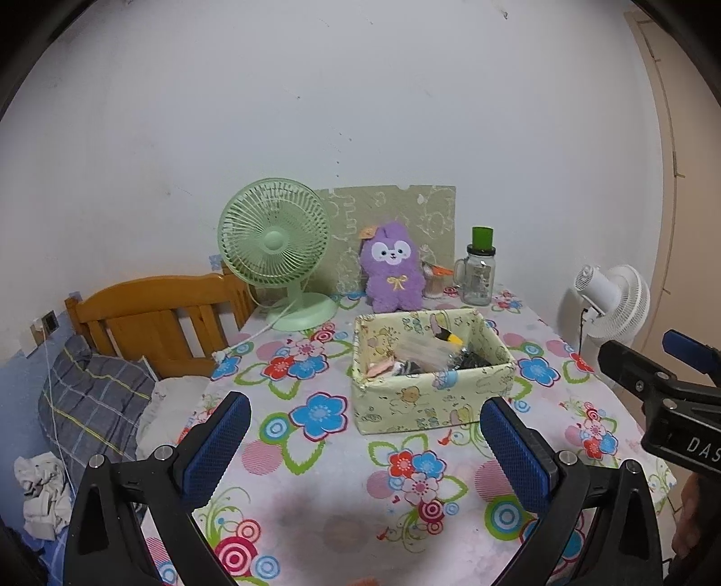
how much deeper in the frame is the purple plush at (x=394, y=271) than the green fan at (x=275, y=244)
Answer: 0.156 metres
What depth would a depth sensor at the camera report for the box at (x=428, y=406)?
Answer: 0.307 metres
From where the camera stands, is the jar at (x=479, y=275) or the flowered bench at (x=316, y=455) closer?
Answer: The flowered bench
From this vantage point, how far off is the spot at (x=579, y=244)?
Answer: 0.715 metres
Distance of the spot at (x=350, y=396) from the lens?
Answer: 0.409 metres
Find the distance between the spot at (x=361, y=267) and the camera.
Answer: 0.738 metres
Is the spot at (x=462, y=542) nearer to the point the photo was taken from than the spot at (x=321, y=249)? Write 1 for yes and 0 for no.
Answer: 1
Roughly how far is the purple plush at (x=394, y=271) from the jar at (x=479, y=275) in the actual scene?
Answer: 0.203 metres
